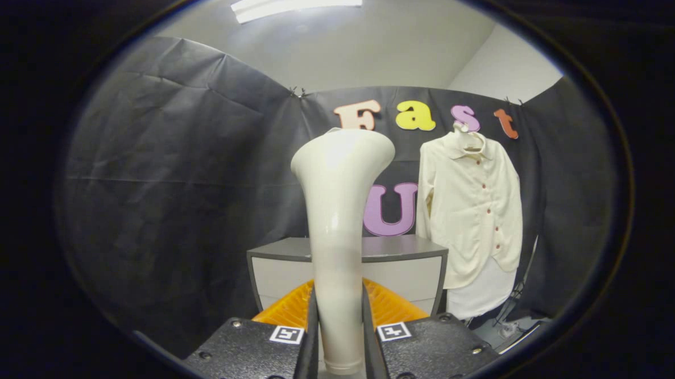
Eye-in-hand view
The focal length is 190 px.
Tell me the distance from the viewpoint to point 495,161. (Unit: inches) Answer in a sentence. The depth of point 495,161 is 20.6 inches.
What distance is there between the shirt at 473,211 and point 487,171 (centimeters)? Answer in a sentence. Between the shirt at 473,211 and point 487,171, the distance is 19.0 centimeters.
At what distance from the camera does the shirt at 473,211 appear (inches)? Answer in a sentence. The shirt at 473,211 sits 19.5 inches from the camera.
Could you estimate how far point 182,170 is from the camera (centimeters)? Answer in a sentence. In this image, the depth of point 182,170 is roughly 40.8 centimeters.
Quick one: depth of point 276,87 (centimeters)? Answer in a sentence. Point 276,87 sits 84.6 centimeters from the camera.
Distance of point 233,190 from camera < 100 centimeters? Yes
